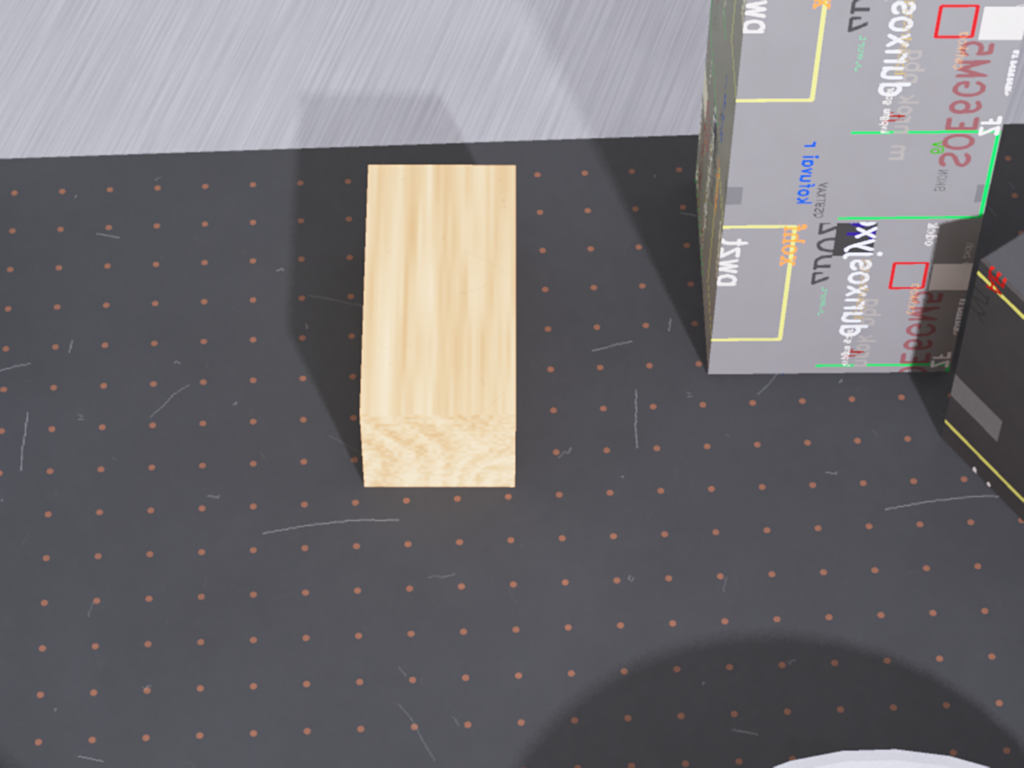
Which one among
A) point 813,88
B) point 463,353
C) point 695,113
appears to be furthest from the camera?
point 695,113

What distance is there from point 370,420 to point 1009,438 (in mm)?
176

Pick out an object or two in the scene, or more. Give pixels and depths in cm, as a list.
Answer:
- block (439, 326): 85.6 cm

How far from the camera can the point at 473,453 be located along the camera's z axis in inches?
33.69

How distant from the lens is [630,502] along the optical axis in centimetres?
86.7

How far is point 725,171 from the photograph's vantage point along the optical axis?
2.703ft

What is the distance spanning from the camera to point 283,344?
89.7 centimetres

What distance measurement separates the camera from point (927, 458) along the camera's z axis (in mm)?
876

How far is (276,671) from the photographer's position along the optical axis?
836 millimetres

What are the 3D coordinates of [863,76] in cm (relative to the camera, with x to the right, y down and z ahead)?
(9.0, -7.9, 78.2)

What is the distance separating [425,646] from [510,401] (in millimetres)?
71

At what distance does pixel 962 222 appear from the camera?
2.734 feet

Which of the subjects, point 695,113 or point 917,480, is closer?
point 917,480

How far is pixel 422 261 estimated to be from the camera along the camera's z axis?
34.20 inches

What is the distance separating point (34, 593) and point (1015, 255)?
0.28m

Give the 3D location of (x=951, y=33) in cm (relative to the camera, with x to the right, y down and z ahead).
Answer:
(11.0, -8.8, 76.9)

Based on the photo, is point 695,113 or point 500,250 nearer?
point 500,250

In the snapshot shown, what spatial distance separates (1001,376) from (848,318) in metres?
0.06
